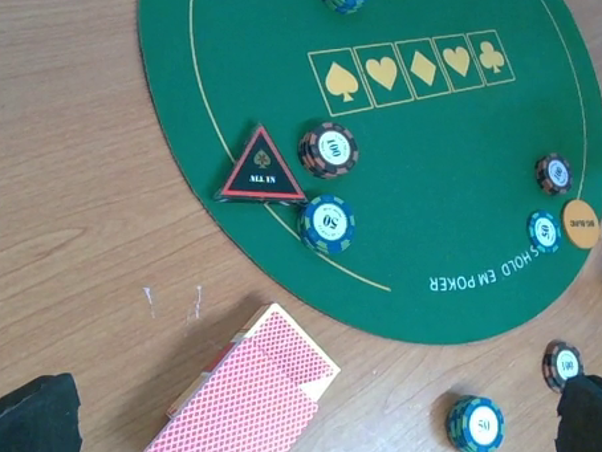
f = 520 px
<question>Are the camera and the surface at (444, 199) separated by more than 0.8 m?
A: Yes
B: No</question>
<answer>B</answer>
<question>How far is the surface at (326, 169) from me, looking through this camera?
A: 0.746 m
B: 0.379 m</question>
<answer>B</answer>
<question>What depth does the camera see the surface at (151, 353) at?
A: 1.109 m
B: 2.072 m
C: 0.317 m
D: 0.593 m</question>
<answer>C</answer>
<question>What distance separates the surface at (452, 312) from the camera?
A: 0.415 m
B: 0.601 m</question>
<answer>A</answer>
